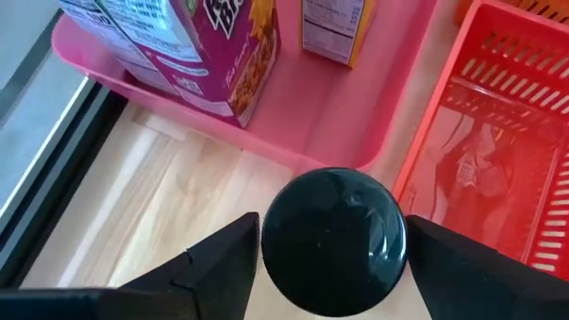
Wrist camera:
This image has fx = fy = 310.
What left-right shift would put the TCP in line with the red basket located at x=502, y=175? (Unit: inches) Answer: Best guess: 4.8in to the right.
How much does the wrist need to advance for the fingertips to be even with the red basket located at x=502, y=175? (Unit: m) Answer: Roughly 0.095m ahead of the tips.
